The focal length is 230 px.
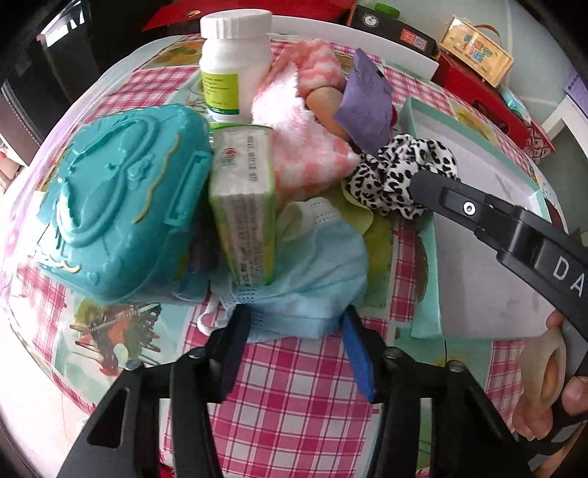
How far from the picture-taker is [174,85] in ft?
0.613

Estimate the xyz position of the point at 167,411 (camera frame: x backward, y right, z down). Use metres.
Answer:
(-0.097, -0.077, 0.097)

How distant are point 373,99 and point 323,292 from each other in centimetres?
15.7

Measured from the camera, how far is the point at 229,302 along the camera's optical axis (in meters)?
0.118

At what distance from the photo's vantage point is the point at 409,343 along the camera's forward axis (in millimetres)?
128

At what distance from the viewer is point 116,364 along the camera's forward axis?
10.2cm

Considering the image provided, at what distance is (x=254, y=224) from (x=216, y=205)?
0.015m

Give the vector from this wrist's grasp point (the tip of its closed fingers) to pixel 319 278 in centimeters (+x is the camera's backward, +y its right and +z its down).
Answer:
(1.6, 1.4, -2.2)

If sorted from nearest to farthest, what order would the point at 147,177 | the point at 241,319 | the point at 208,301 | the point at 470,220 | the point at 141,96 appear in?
the point at 147,177
the point at 470,220
the point at 241,319
the point at 208,301
the point at 141,96

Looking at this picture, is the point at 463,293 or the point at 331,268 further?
the point at 463,293

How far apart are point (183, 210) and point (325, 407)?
0.414 ft

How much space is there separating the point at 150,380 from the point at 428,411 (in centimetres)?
17.1

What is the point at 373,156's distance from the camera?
15.3 cm

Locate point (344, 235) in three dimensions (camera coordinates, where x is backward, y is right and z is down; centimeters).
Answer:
(-12.0, 2.8, -1.0)

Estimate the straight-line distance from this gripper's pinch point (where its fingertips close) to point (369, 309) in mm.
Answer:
49

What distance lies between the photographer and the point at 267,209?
0.240 ft

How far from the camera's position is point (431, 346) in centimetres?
12.8

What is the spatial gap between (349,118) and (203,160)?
0.113 meters

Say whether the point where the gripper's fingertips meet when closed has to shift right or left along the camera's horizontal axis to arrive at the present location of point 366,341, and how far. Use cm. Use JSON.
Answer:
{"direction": "right", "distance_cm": 3.2}

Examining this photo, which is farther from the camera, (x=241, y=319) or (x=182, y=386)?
(x=241, y=319)

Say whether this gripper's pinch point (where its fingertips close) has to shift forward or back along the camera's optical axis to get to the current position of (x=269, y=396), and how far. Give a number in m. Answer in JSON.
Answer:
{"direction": "back", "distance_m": 0.020}

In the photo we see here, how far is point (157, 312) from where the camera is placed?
0.396 ft

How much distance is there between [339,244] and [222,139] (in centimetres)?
7.8

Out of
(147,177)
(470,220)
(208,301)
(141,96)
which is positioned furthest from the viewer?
(141,96)

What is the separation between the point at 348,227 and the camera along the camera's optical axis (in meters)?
0.121

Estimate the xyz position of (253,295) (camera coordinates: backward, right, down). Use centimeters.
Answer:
(-11.4, -2.1, 2.2)

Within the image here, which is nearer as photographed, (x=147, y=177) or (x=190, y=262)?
(x=147, y=177)
